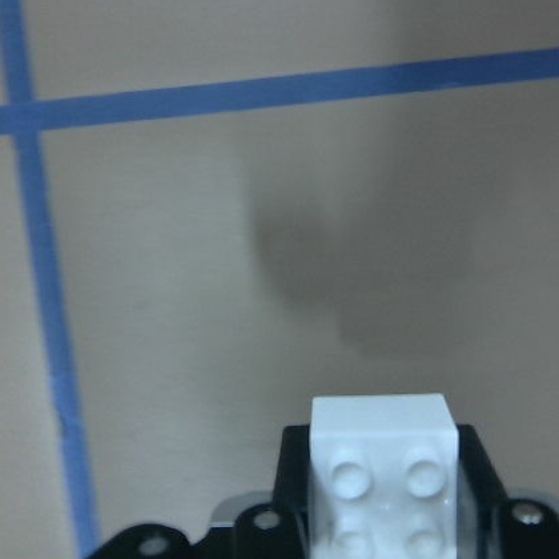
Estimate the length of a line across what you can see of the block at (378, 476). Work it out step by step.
Actual size ≈ 3.1 cm
Edge pixels: (312, 476), (455, 476)
Size in pixels = 455 - 312 = 143 px
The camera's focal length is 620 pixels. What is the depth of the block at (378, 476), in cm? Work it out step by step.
Depth = focal length × actual size / size in pixels = 620 × 3.1 / 143 = 13.4 cm
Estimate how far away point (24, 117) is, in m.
0.21
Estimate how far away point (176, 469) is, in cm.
23.3
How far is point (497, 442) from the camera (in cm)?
23.2
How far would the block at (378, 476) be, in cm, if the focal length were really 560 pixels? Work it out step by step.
Depth = focal length × actual size / size in pixels = 560 × 3.1 / 143 = 12.1 cm
